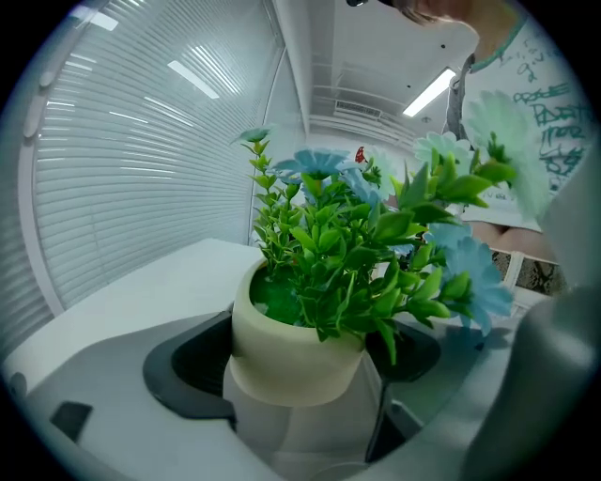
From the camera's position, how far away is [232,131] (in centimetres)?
59.8

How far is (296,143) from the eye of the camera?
1.95 m

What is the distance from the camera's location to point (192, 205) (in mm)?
502

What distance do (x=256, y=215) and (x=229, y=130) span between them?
682 millimetres

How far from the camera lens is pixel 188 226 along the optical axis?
50.8 cm

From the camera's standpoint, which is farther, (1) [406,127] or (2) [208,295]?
(1) [406,127]

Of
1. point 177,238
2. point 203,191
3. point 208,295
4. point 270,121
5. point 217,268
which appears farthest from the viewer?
point 270,121

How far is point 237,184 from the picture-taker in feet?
2.61

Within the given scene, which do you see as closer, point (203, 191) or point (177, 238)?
point (177, 238)

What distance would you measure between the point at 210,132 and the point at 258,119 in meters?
0.49

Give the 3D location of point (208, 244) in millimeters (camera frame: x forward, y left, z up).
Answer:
(490, 356, -12)

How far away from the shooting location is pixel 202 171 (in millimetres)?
506

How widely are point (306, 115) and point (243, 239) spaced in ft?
8.52

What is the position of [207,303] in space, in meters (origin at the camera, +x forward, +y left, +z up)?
(0.225, 0.175, -0.117)

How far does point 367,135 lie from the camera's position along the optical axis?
101.76 inches

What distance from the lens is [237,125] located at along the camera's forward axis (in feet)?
2.00

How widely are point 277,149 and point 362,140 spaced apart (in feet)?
8.73

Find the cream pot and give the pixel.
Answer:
[292,352]
